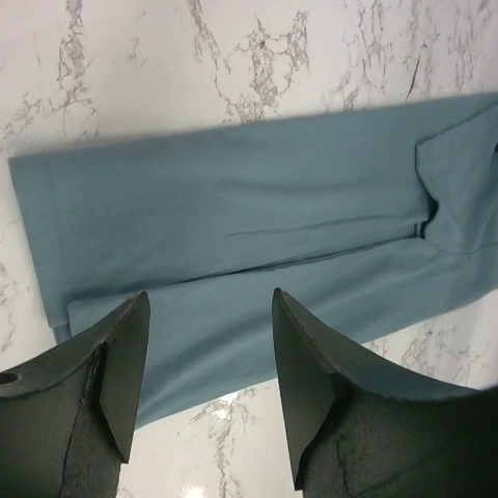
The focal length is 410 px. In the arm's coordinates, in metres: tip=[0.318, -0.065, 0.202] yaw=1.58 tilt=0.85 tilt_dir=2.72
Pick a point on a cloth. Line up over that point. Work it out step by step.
Cloth: pixel (377, 213)
Going straight down, the gripper lands at: (106, 247)
Offset right in the picture: about 0.280 m
Offset up in the picture: about 0.021 m
Picture right, in the arm's axes = (cos(yaw), sin(yaw)) = (cos(1.58), sin(1.58)) = (-0.009, 1.000)
Picture up, in the arm's axes = (-sin(yaw), cos(yaw)) = (-1.000, -0.009)
Move = offset right * picture right + offset up * picture up = 0.280 * (-0.009, 1.000) + 0.021 * (-1.000, -0.009) = (-0.024, 0.280) m
New position = tip + move = (0.318, -0.065) + (-0.024, 0.280) = (0.294, 0.215) m
Distance to move = sqrt((-0.024)^2 + 0.280^2) = 0.281 m
Lined up before the move (within 0.02 m)? 0.281 >= 0.02, so no
